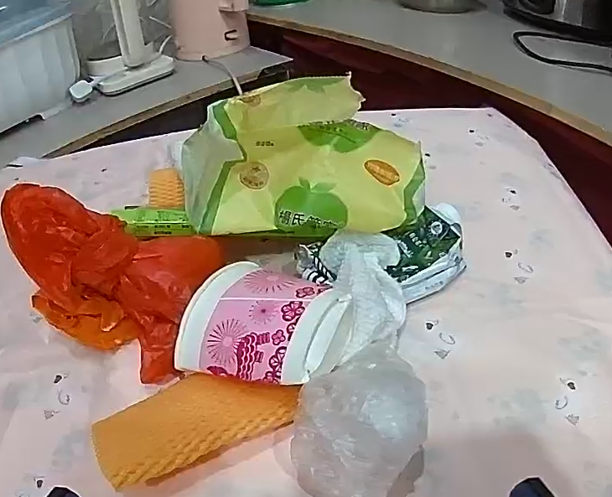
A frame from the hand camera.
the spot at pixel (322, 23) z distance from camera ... 84.3 cm.
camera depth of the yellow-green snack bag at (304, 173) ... 35.4 cm.
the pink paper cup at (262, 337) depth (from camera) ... 27.4 cm.
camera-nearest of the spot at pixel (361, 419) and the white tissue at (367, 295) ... The spot at pixel (361, 419).
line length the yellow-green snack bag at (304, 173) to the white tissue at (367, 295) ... 9.9 cm.
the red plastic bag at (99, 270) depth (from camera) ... 30.1 cm.
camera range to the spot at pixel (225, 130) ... 33.5 cm.
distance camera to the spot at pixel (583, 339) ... 31.5 cm.
